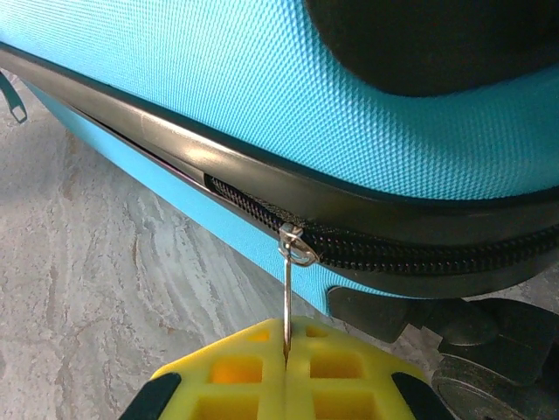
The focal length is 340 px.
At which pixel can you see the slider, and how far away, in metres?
[297,246], 0.083 metres

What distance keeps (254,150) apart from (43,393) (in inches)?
7.89

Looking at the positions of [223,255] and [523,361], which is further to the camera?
[223,255]

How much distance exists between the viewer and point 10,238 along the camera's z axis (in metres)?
0.252

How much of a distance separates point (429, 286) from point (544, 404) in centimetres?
7.6

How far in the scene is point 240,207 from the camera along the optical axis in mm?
97

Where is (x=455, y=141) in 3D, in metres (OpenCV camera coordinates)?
(0.031, -0.012, 0.060)

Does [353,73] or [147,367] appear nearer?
[353,73]

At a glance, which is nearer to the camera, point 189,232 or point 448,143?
point 448,143

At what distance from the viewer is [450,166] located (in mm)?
62

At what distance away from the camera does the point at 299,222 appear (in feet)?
0.275

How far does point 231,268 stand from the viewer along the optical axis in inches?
8.56

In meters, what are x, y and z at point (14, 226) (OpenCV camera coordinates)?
(-0.204, 0.012, 0.259)

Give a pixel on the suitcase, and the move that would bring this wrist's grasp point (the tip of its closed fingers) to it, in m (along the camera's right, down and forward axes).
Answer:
(263, 79), offset (-0.004, -0.060, -0.029)

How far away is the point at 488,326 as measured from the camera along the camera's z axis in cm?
12.6

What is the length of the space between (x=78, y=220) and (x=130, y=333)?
0.107 m

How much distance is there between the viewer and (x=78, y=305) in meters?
0.214

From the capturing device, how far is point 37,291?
8.78 inches

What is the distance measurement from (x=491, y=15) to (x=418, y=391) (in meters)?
0.061
